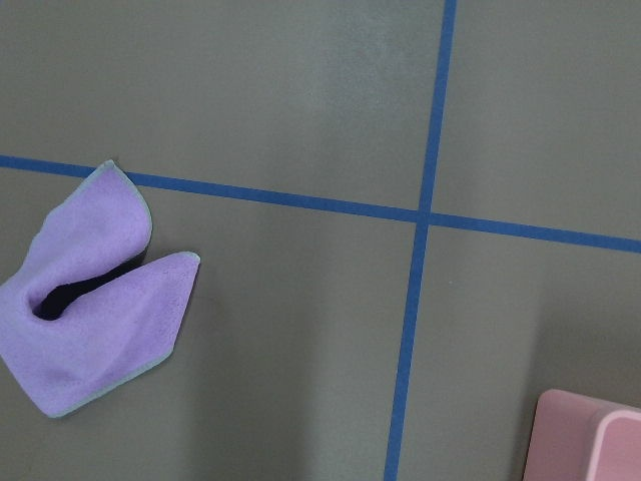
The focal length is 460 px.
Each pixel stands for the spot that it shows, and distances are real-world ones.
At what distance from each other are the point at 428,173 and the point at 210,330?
0.22 m

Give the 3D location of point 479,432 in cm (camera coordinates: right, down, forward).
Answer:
(12.1, 14.8, 35.5)

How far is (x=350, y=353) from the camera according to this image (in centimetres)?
36.5

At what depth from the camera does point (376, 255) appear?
37.2 centimetres

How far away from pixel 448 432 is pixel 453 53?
1.000ft

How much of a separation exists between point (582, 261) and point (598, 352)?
71 mm

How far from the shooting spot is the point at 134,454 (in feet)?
1.20

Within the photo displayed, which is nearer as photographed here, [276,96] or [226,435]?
[226,435]

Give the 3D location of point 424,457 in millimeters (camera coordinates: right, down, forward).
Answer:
(79, 168, 355)

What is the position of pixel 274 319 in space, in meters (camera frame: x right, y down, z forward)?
(-0.037, 0.064, 0.370)

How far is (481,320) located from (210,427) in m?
0.23

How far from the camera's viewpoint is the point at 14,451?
369mm

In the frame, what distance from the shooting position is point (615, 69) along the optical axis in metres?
0.38

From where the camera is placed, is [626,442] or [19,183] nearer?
[626,442]

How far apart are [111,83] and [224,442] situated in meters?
0.31

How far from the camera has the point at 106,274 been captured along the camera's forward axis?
1.201ft

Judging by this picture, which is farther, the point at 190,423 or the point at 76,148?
the point at 76,148

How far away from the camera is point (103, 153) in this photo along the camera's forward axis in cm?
39.0

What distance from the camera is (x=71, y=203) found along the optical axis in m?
0.38

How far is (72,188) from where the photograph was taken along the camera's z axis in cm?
38.7

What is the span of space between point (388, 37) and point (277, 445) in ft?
1.13
